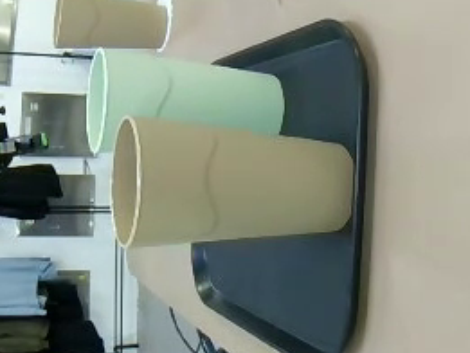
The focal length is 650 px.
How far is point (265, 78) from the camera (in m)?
0.554
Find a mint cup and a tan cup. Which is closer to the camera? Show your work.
Mint cup: pixel (189, 96), depth ≈ 51.0 cm
Tan cup: pixel (233, 191), depth ≈ 40.8 cm
Compare the depths: 40.8 < 51.0
Closer to the camera: tan cup
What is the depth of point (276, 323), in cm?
56.9
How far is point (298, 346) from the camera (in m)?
0.522
